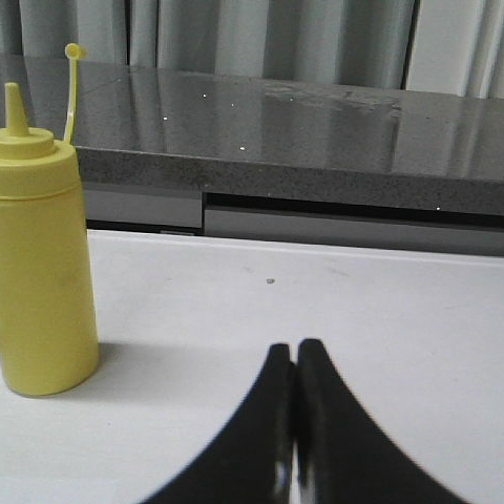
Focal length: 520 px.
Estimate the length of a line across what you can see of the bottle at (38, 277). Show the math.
True size ~ 19.7 cm
Endpoints: (5, 84), (58, 391)
Size in the image = sqrt((58 - 5)**2 + (391 - 84)**2) = 312 px
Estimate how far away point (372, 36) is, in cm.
111.6
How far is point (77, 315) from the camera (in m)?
0.341
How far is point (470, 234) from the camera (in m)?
0.611
